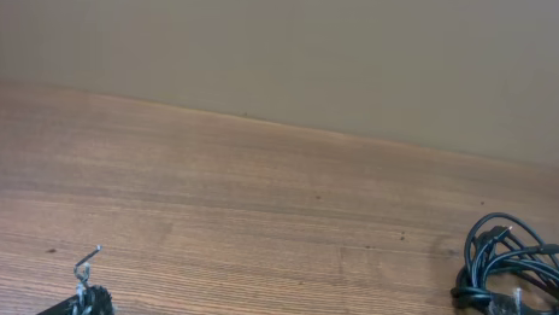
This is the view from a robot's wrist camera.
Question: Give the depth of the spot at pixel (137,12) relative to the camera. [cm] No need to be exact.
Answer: 57 centimetres

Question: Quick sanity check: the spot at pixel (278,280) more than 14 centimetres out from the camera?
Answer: yes

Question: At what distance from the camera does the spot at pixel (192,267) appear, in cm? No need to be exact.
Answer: 33 centimetres

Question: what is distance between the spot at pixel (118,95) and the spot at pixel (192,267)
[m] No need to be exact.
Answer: 0.38 metres

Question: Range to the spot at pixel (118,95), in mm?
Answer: 619 millimetres

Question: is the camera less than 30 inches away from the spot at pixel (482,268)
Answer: yes

